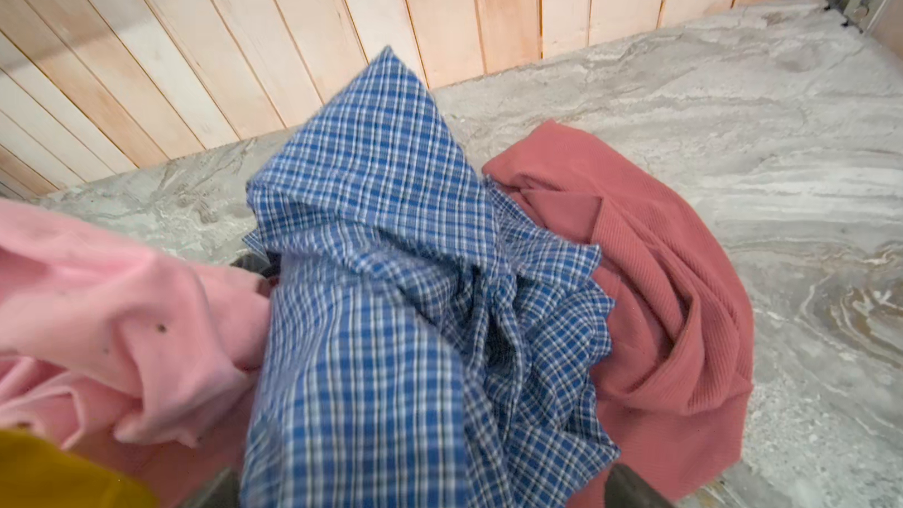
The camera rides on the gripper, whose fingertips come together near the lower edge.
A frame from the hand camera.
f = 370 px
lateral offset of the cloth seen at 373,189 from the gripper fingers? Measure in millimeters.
Left by 18 millimeters

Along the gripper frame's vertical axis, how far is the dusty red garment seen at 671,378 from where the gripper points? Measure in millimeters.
Down by 34 millimeters

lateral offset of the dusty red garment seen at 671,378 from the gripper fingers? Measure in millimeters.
Right by 121 millimeters

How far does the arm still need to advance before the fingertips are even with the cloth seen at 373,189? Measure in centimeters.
9.4 centimeters

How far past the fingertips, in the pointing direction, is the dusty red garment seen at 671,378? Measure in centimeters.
7.5 centimeters

